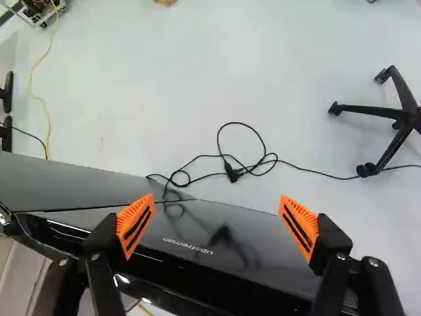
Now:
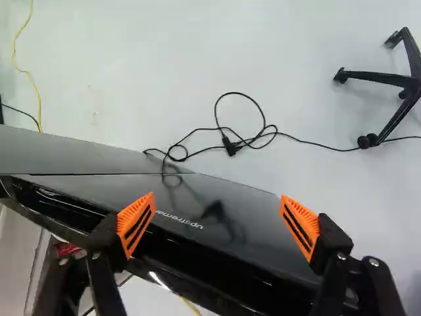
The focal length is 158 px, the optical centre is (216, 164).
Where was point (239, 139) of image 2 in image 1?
[241, 166]
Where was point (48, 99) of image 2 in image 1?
[58, 124]
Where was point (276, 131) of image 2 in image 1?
[277, 159]
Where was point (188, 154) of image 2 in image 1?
[190, 180]
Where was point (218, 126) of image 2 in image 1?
[220, 153]
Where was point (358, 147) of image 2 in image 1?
[358, 175]
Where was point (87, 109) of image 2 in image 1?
[95, 135]
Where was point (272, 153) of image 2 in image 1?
[274, 180]
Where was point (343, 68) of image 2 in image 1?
[336, 102]
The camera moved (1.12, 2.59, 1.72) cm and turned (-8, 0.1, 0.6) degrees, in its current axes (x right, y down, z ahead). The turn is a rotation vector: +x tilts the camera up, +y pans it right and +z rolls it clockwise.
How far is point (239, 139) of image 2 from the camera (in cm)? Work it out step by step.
Same point in image 1: (241, 166)
Lens distortion: small
Corrected for the turn = (241, 166) rotated by (8, -0.1, -0.6) degrees = (241, 144)
Disparity in y = 144 - 139 = 5 px, too small to triangulate
Estimated depth ≈ 93.6 cm
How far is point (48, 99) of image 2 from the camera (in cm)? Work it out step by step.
Same point in image 1: (58, 124)
Lens distortion: too large to triangulate
Estimated depth ≈ 129.5 cm
